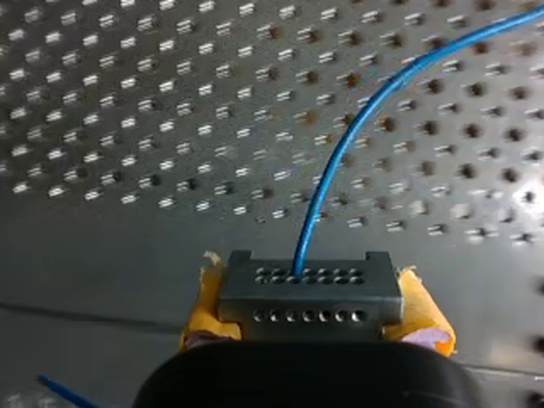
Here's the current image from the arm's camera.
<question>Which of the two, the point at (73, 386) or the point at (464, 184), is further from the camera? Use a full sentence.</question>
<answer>Of the point at (73, 386) and the point at (464, 184), the one farther from the camera is the point at (73, 386).</answer>
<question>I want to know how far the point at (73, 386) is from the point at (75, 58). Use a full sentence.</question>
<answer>As the crow flies, the point at (73, 386) to the point at (75, 58) is 7 inches.</answer>
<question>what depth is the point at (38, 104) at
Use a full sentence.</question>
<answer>The estimated depth of the point at (38, 104) from the camera is 11 inches.</answer>
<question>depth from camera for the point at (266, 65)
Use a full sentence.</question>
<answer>From the viewpoint of this photo, the point at (266, 65) is 10 inches away.</answer>
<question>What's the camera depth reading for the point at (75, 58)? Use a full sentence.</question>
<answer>Looking through the camera, the point at (75, 58) is about 11 inches away.</answer>
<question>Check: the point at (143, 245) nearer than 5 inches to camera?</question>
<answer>No.</answer>
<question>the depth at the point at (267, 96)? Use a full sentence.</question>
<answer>The point at (267, 96) lies at roughly 10 inches from the camera.</answer>
